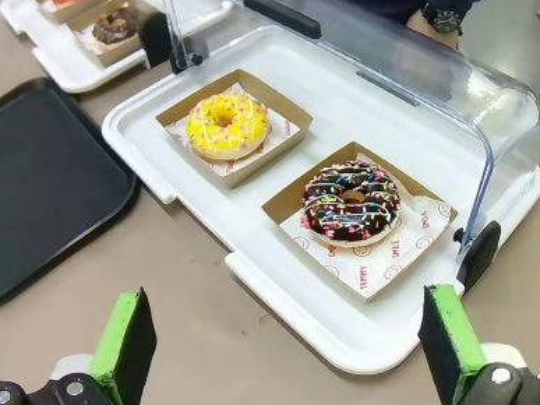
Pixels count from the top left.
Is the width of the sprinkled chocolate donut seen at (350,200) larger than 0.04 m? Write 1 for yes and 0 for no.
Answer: 1
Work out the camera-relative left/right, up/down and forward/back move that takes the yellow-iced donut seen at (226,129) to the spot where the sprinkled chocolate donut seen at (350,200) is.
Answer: Right by 0.133 m, down by 0.069 m, back by 0.087 m.
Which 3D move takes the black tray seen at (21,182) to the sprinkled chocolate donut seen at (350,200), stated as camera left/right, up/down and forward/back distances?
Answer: Right by 0.403 m, down by 0.004 m, back by 0.086 m.
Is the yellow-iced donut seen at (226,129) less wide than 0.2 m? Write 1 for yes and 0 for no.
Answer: 1
